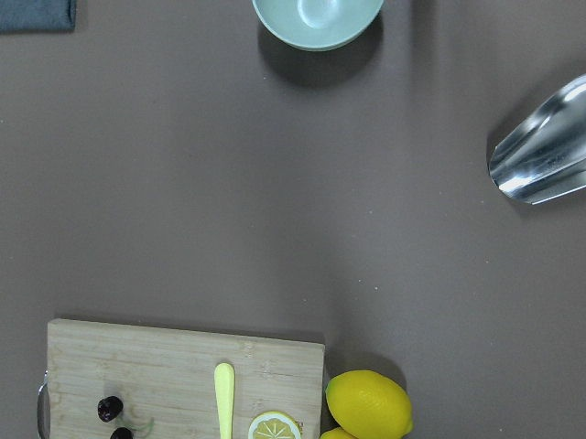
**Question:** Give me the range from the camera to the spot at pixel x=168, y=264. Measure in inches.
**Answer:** Roughly 19.4 in.

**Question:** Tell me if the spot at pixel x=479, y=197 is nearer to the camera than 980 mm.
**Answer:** Yep.

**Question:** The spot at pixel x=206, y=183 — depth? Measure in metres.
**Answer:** Roughly 0.484 m.

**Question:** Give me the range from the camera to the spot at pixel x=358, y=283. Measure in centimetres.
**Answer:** Roughly 46.3 cm.

